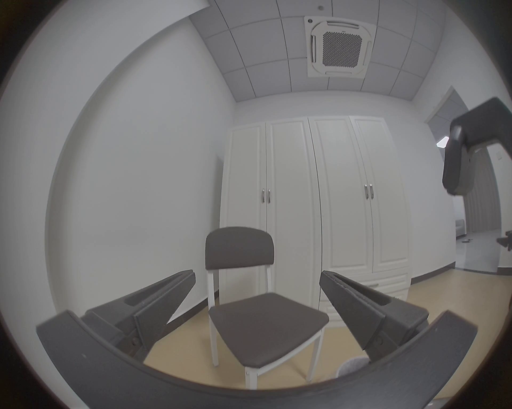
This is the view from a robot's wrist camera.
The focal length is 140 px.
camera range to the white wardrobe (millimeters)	944
